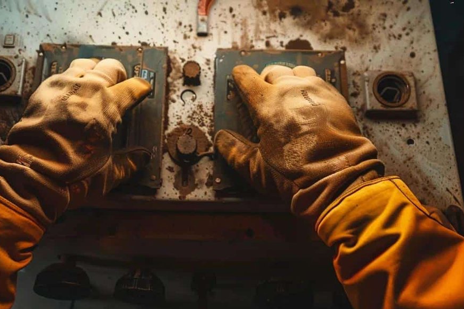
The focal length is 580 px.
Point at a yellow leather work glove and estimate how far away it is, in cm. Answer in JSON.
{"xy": [69, 140], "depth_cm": 70.3}
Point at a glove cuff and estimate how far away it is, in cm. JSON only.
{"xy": [26, 190], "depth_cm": 67.3}
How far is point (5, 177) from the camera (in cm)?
67.5
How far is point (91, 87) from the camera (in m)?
0.739
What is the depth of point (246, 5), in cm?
97.3
